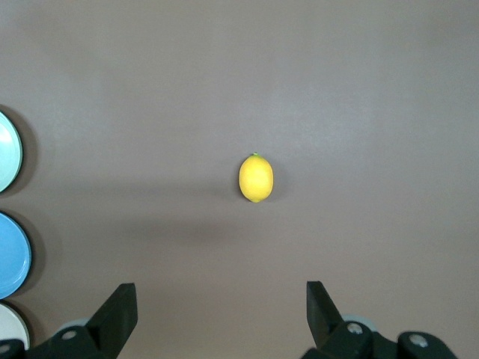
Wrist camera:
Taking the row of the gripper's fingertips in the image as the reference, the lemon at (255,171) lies above it.
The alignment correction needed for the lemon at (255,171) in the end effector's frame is 4.0 cm right and 3.4 cm up.
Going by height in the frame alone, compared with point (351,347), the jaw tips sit higher.
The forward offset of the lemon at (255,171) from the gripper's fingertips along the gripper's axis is 35.9 cm.
